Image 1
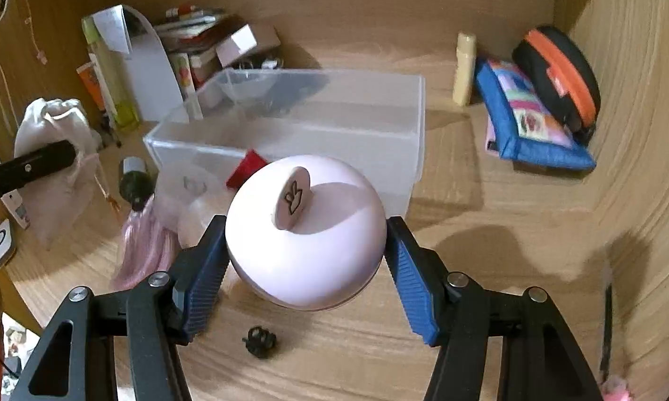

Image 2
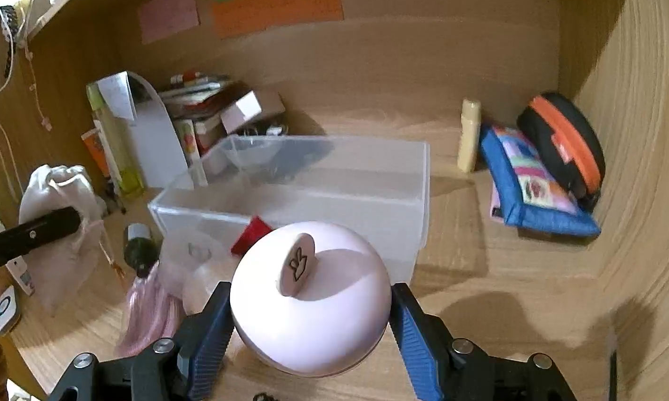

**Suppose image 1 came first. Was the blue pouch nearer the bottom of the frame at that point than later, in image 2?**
No.

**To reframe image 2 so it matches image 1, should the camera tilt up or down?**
Down.

